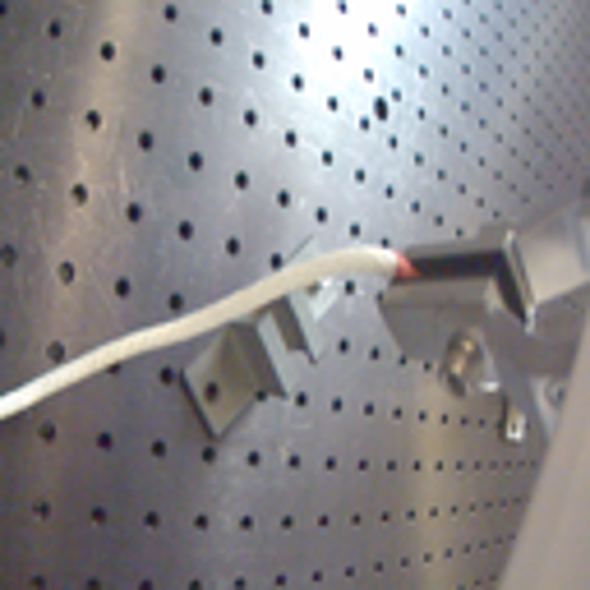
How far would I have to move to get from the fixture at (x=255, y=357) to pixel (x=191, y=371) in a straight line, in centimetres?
2.9
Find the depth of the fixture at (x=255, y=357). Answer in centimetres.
21.5
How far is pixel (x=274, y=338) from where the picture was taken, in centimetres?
20.7
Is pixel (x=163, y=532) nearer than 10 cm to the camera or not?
Nope
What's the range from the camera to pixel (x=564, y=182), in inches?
17.9
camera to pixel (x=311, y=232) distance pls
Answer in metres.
0.254
